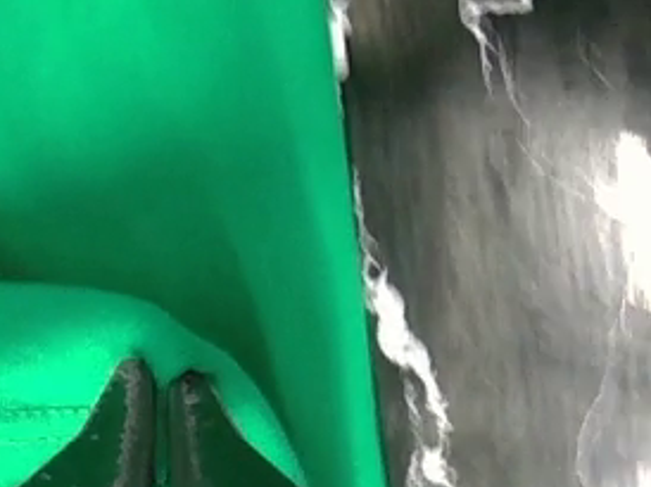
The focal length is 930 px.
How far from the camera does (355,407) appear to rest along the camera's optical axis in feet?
0.716

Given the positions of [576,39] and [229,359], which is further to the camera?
[229,359]

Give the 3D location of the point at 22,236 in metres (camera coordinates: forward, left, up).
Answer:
(0.210, 0.071, 0.002)

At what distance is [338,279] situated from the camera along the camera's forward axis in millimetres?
202

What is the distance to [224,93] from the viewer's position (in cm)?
18.6

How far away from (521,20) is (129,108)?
0.255 feet

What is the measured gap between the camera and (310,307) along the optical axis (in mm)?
206

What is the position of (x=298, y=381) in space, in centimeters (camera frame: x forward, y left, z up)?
(21.4, 0.7, -3.1)

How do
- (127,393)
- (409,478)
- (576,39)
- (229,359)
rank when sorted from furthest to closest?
1. (409,478)
2. (229,359)
3. (576,39)
4. (127,393)

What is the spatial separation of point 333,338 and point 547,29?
7.9cm

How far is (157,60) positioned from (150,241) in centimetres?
4.1

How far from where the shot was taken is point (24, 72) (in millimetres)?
192

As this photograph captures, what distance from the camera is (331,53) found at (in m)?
0.179

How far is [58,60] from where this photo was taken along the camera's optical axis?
189 mm

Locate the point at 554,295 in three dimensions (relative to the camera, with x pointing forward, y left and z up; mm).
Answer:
(195, -45, -11)

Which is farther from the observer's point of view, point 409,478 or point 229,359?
point 409,478

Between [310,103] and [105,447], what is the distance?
9.9 centimetres

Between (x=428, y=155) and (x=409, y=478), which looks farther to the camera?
(x=409, y=478)

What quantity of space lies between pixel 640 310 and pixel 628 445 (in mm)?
35

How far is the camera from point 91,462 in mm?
97

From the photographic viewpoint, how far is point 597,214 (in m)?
0.184

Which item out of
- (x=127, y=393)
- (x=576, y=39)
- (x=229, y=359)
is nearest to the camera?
(x=127, y=393)
